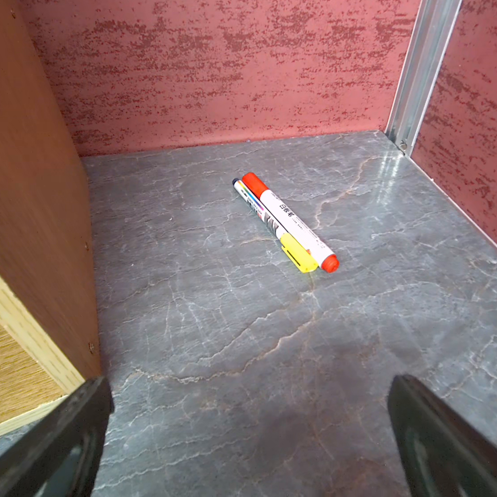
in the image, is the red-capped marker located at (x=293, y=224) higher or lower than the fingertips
The red-capped marker located at (x=293, y=224) is higher in the image.
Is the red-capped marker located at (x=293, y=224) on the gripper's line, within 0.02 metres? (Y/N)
N
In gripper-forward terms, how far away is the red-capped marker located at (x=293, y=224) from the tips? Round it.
18 centimetres ahead.
